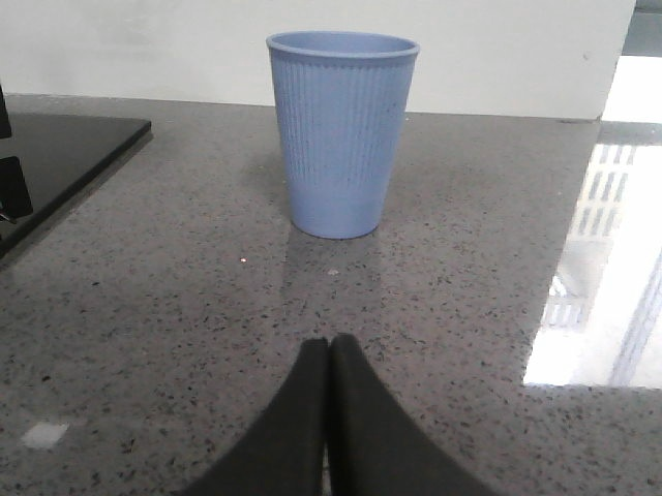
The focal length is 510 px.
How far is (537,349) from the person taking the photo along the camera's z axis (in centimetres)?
22.7

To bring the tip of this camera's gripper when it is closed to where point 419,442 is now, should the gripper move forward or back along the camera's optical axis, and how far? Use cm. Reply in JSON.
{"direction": "back", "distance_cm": 4.4}

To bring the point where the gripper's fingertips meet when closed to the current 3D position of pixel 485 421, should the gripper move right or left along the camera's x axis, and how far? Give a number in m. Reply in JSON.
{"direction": "right", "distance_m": 0.055}

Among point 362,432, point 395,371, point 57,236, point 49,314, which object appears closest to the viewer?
point 362,432

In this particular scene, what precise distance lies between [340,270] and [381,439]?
20.0cm

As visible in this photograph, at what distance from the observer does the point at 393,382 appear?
0.666ft

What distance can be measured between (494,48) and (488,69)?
0.02m

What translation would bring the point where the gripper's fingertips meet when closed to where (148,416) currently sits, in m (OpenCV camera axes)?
(-0.067, 0.033, 0.067)

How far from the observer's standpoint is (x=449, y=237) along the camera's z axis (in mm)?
313

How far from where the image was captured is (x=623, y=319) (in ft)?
0.82

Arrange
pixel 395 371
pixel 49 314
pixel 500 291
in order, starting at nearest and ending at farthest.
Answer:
1. pixel 395 371
2. pixel 49 314
3. pixel 500 291

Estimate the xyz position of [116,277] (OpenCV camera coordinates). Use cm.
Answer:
(-10.7, 2.1, 25.9)

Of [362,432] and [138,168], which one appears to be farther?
[138,168]

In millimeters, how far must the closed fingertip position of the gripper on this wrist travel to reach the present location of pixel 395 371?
99

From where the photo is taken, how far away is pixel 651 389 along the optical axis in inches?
8.27

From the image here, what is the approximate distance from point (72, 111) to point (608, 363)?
503 mm

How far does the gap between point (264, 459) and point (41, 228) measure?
0.918 ft

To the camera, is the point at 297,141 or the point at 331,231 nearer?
the point at 297,141

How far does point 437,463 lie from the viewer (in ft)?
0.22

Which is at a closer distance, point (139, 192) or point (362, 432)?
point (362, 432)

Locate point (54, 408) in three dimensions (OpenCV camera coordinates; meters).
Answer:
(-0.099, 0.062, 0.186)

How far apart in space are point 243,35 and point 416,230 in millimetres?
329

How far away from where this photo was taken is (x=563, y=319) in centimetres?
24.7

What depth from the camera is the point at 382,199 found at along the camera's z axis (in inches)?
12.01

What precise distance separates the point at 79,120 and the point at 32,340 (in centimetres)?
29.5

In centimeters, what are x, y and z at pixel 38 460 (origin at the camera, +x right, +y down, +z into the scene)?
(-9.4, 7.3, 16.7)

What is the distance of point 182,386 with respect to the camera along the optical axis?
0.20 meters
